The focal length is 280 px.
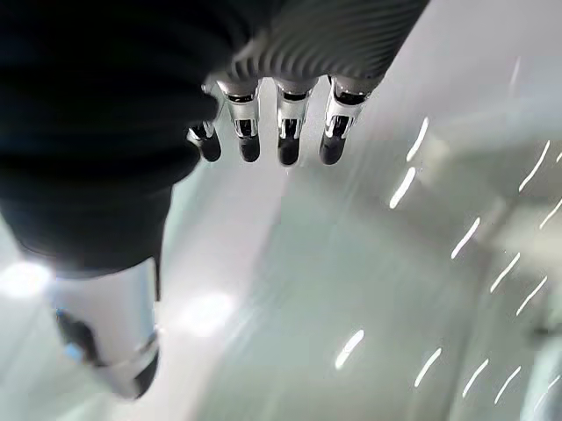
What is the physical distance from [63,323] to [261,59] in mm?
83

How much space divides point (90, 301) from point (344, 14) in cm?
8.8

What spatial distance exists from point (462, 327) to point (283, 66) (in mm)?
476

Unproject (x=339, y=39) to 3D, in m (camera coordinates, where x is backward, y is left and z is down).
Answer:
(-0.071, -0.018, -0.047)

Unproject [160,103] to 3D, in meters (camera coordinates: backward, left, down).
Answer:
(-0.051, 0.020, -0.022)

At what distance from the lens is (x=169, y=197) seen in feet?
0.21

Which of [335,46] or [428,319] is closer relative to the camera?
[335,46]

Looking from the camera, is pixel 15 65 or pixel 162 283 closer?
pixel 15 65

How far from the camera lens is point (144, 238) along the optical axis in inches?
2.47

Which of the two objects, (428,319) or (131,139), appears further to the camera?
(428,319)

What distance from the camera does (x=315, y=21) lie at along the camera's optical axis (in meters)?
0.07

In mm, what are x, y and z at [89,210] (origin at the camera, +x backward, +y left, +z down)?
(-52, 34, -3)

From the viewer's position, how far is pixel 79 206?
0.05m

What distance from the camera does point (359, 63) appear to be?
8.0cm

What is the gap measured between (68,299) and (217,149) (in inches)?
5.43

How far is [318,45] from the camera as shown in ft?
0.24

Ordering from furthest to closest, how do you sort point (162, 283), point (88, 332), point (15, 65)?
point (162, 283), point (88, 332), point (15, 65)

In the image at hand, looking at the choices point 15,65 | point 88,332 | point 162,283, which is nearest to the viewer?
point 15,65

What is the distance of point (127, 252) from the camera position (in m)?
0.06

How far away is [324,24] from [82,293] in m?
0.08

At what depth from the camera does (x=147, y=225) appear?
0.06 meters

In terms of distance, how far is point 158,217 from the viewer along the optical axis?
65 millimetres

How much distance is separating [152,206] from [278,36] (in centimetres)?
4.9
